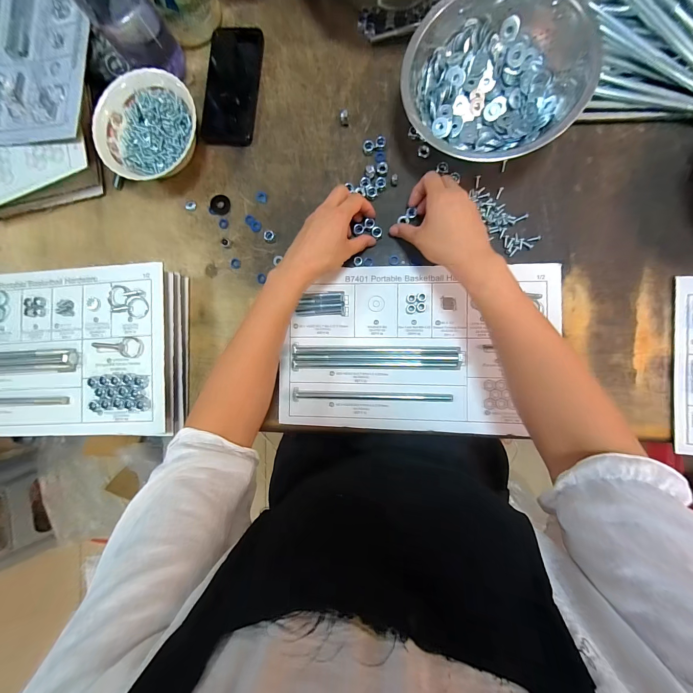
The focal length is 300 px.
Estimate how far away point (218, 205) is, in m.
0.44
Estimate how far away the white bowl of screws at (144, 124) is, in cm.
42.6
